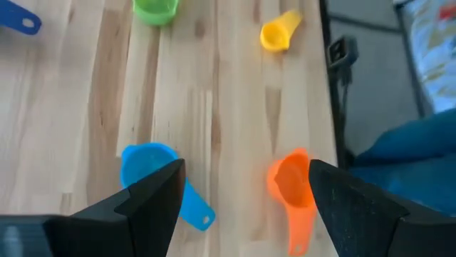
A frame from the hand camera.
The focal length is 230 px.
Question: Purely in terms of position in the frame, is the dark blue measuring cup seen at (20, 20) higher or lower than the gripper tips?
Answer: higher

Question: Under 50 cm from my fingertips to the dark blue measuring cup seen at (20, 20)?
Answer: yes

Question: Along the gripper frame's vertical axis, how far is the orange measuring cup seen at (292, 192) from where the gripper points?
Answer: 14.4 cm down

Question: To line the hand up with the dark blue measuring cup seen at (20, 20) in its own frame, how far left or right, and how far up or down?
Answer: 26.7 cm left, 8.6 cm up

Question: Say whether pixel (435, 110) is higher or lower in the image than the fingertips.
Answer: higher

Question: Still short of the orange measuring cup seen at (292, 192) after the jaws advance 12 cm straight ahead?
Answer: yes

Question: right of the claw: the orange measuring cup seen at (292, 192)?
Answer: yes

